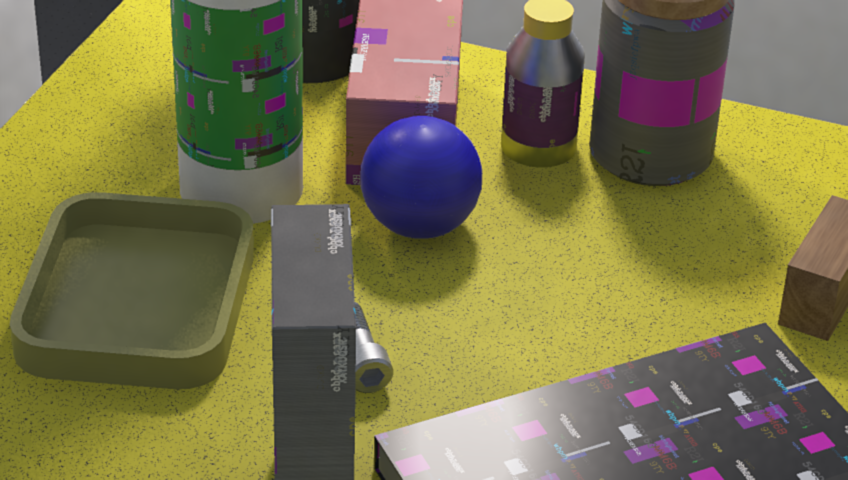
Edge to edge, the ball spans 0.07 m.
